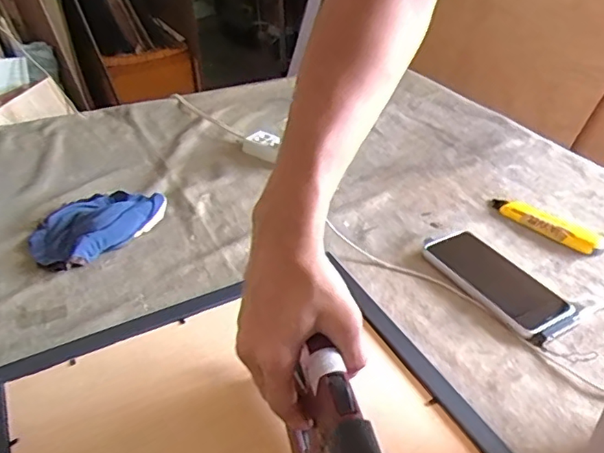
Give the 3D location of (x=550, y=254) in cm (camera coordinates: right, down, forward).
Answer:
(30.1, 3.4, 63.8)

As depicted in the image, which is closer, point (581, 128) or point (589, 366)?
point (589, 366)

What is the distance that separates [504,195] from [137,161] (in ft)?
1.78

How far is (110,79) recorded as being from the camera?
7.644ft

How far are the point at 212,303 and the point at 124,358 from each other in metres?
0.10

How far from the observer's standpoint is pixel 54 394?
0.46 m

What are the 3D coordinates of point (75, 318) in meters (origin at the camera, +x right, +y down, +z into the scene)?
(-0.233, 0.095, 0.542)

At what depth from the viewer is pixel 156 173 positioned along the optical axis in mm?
785

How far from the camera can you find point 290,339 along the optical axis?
1.083 ft

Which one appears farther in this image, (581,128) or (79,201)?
(581,128)

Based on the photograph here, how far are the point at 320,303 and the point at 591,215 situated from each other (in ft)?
1.75

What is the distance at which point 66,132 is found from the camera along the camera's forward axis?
891mm

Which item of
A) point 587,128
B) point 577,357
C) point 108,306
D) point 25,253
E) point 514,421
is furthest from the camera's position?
point 587,128

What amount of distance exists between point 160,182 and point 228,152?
0.425 feet

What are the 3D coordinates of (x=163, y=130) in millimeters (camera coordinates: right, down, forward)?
(-236, -163, 900)

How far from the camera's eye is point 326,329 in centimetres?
33.6

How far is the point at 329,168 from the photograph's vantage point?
353 mm

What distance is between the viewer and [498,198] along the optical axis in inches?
28.87

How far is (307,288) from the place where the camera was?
13.22 inches

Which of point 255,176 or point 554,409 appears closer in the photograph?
point 554,409

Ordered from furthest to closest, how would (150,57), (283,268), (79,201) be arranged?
(150,57) > (79,201) > (283,268)

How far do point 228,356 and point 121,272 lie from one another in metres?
0.20

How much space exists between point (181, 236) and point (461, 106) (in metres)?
0.61
